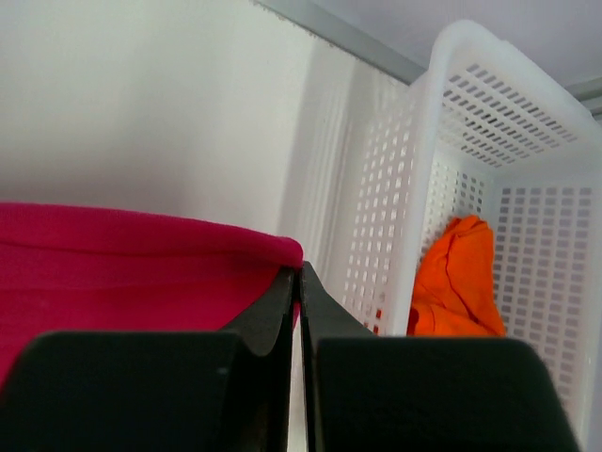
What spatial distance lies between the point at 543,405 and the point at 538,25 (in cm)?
36.3

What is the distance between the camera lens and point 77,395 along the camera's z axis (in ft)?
0.099

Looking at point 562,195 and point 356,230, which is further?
point 562,195

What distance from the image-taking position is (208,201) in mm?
251

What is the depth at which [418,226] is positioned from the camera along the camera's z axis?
200mm

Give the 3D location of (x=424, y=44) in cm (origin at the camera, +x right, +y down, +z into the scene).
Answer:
(11.5, -17.0, 34.3)

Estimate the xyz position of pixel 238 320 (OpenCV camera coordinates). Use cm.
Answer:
(-1.6, 2.3, 9.0)

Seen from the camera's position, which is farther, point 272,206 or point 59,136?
point 272,206

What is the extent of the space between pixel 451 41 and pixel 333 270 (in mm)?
181

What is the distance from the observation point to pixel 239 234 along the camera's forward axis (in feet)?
0.510

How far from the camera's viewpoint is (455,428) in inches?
1.12

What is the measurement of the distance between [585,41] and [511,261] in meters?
0.208

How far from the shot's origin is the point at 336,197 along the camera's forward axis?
30.5cm

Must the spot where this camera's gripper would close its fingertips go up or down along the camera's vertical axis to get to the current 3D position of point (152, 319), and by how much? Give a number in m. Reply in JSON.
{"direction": "down", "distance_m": 0.025}

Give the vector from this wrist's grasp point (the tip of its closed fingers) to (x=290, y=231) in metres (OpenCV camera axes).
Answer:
(-0.007, -0.014, 0.134)

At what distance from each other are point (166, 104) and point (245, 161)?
0.210 feet

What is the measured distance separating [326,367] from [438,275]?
34.3 centimetres

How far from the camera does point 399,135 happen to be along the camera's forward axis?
247mm

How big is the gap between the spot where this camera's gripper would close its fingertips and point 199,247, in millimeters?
43

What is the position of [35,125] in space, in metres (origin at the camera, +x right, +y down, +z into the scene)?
(-0.149, -0.056, 0.203)

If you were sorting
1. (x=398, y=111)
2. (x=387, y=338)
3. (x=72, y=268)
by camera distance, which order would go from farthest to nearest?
(x=398, y=111) → (x=72, y=268) → (x=387, y=338)

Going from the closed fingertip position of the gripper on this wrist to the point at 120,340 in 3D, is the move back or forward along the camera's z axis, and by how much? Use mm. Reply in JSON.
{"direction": "back", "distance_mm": 116}

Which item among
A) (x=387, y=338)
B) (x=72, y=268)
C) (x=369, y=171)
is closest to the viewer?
(x=387, y=338)

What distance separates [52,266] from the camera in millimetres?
159

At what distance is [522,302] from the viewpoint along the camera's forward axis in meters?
0.372

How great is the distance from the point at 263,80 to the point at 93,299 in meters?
0.189

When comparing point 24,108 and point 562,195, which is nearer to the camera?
point 24,108
